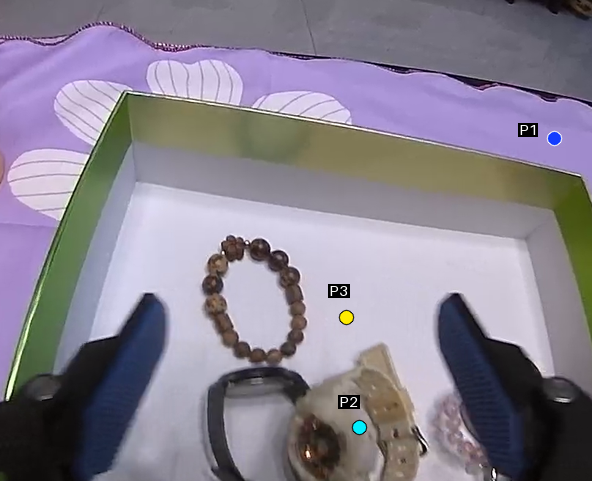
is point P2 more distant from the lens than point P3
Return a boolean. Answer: False
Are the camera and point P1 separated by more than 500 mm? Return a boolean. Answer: False
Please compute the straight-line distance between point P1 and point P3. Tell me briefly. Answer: It comes to 301 mm.
